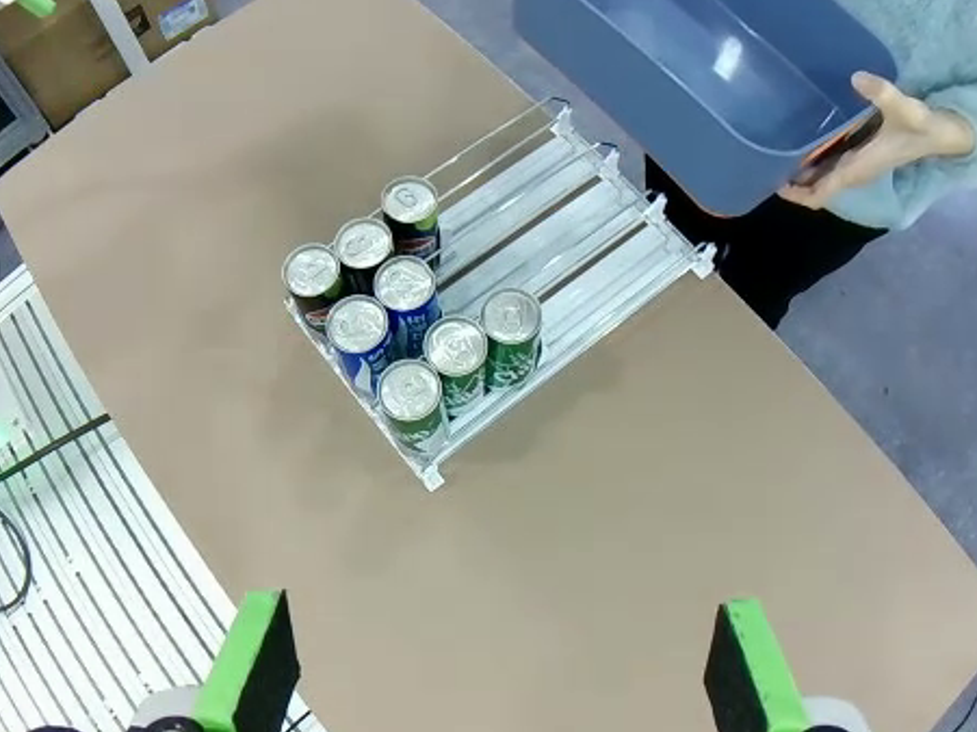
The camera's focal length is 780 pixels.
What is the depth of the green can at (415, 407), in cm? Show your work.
Real size ≈ 4.8 cm
Endpoints: (383, 413), (442, 402)
Size in pixels = √((442 - 383)² + (413 - 402)²) = 60 px
Depth = focal length × real size / size in pixels = 780 × 4.8 / 60 = 62.4 cm
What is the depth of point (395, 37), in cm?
90.7
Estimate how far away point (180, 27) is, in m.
1.934
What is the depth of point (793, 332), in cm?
176.3
